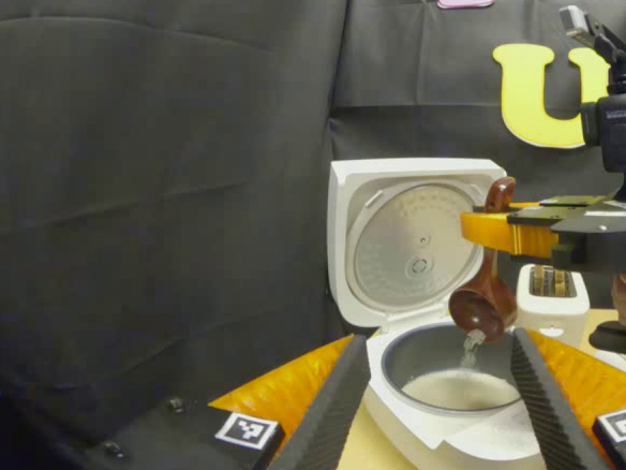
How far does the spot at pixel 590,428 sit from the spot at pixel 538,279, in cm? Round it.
62
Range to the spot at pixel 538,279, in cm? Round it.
56
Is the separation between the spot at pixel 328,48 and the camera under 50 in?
Yes
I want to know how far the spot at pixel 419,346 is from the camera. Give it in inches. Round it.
19
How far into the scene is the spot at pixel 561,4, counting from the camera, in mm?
560
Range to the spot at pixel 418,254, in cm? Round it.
45
